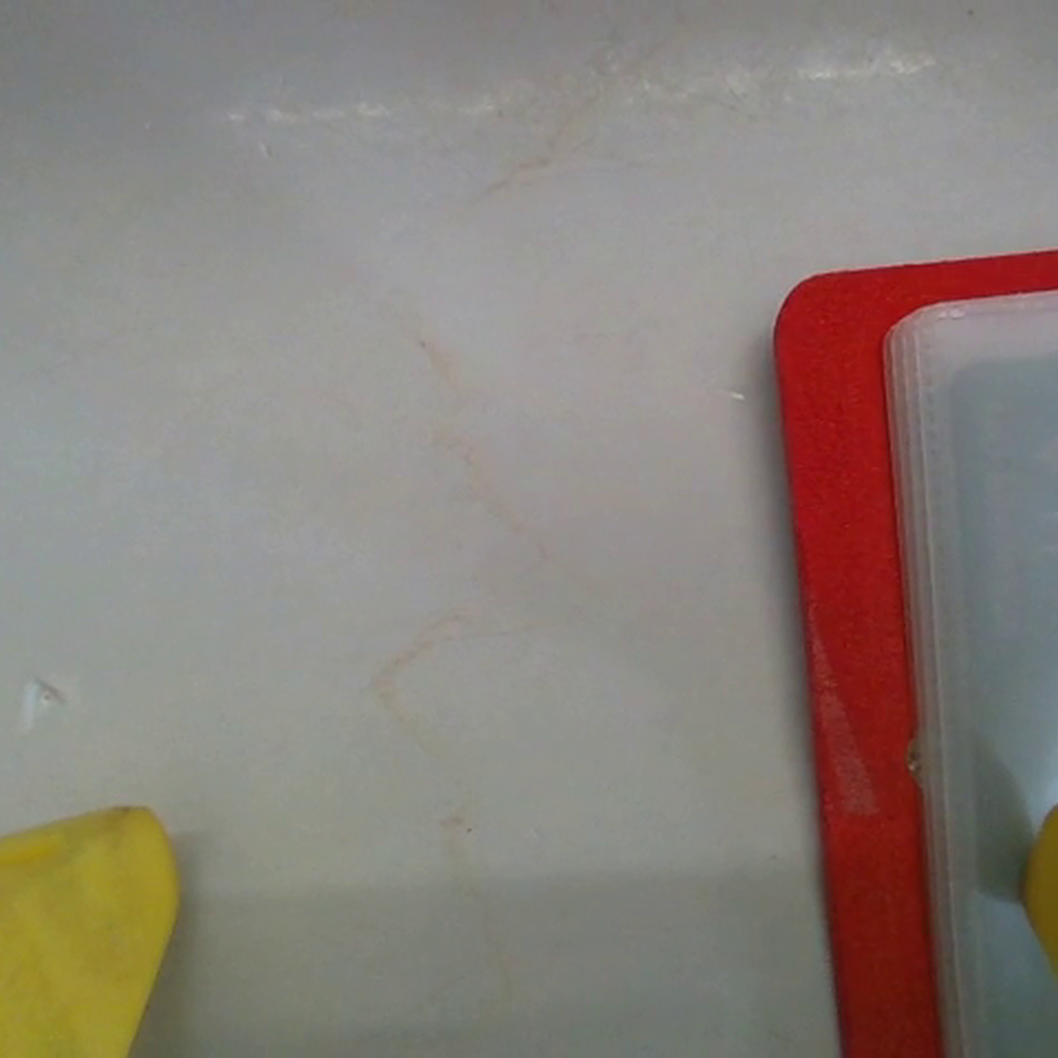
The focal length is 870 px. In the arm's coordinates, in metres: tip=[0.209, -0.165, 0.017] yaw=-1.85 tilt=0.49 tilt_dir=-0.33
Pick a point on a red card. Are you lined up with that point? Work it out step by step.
Red card: at (838, 318)
Spot straight below the gripper: (600, 833)
Offset right in the picture ≈ 0.026 m
Offset up in the picture ≈ 0.057 m
Picture right, in the arm's axes = (cos(yaw), sin(yaw)) = (cos(-1.85), sin(-1.85)) = (-0.276, -0.961)
Picture up, in the arm's axes = (-sin(yaw), cos(yaw)) = (0.961, -0.276)
Move = offset right × picture right + offset up × picture up = 0.026 × (-0.276, -0.961) + 0.057 × (0.961, -0.276) = (0.048, -0.041) m
Target = tip + move = (0.209, -0.165) + (0.048, -0.041) = (0.257, -0.206) m
Distance to move = √(0.048² + (-0.041)²) = 0.063 m
Lined up (within 0.02 m)? 0.063 ≥ 0.02, so no
